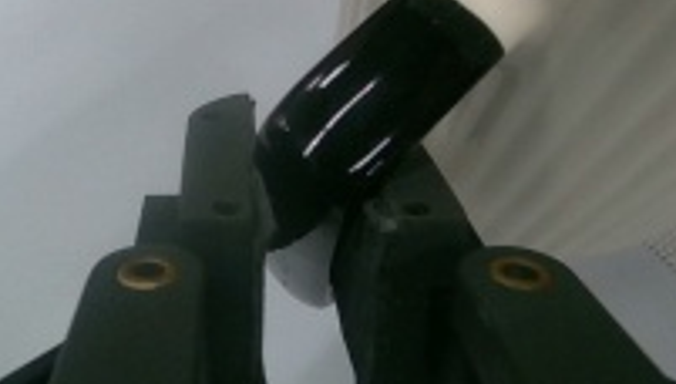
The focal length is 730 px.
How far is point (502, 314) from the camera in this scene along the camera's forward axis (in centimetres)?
6.9

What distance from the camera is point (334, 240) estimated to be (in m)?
0.090

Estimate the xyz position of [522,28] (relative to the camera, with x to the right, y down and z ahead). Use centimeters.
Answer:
(1.9, -1.7, 7.7)

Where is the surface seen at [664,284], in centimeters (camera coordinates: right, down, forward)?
(8.0, 2.2, 20.1)

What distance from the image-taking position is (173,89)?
0.210 m

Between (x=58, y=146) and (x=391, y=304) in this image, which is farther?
(x=58, y=146)

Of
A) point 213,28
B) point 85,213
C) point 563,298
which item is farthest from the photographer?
point 213,28

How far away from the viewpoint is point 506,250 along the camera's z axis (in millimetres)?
78

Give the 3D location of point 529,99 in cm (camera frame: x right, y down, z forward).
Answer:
(2.2, -1.1, 8.9)

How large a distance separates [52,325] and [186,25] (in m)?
0.096

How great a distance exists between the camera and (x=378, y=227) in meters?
0.078

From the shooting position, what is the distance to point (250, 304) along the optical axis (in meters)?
0.077

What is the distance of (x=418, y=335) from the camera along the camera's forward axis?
82 mm

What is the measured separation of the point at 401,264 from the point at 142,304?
27mm

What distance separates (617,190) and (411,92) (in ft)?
0.125

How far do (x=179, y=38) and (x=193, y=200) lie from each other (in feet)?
0.492

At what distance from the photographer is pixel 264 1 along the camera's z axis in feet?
0.731

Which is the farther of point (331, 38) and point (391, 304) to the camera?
point (331, 38)

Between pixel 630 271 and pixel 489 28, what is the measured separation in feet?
0.470

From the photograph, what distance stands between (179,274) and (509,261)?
3.2 cm

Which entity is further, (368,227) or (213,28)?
(213,28)

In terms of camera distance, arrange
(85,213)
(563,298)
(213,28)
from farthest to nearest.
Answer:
1. (213,28)
2. (85,213)
3. (563,298)

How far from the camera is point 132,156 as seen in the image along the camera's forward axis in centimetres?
20.2
